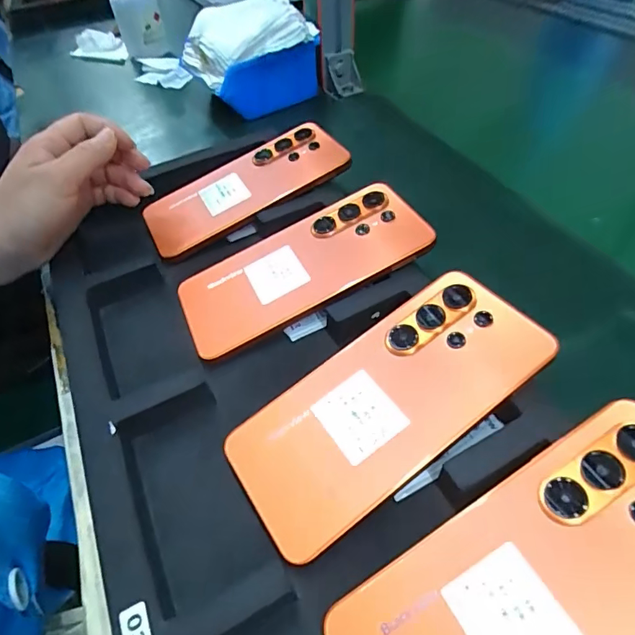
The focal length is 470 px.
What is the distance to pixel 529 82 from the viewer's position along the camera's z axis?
2.992ft

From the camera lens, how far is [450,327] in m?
0.257

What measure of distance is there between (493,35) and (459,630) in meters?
0.854

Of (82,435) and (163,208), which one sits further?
(163,208)

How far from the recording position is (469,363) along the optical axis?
0.244 m

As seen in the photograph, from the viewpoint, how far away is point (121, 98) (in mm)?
697

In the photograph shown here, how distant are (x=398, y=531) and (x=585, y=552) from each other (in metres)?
0.079

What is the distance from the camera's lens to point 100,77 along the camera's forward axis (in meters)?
0.732

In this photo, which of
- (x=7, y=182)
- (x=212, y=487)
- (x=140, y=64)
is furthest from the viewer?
(x=140, y=64)

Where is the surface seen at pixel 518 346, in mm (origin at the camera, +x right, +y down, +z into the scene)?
(102, 15, 239)

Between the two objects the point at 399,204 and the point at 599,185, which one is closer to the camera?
the point at 399,204

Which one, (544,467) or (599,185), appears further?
(599,185)

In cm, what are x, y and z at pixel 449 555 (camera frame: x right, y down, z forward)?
(5.5, 9.8, 19.6)

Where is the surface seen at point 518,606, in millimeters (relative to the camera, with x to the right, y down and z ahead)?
(76, 109, 181)

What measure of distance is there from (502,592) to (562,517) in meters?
0.039

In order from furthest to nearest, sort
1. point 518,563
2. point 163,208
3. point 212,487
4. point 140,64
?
point 140,64 > point 163,208 > point 212,487 > point 518,563

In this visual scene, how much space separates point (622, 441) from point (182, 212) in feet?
1.117

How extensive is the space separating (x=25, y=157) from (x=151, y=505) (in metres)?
0.244

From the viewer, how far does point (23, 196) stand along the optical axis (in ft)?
0.992

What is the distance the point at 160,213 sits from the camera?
39.3 cm

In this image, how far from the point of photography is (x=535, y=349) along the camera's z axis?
0.236 m

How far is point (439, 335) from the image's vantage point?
25.5 cm

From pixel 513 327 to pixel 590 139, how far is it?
1.099 metres
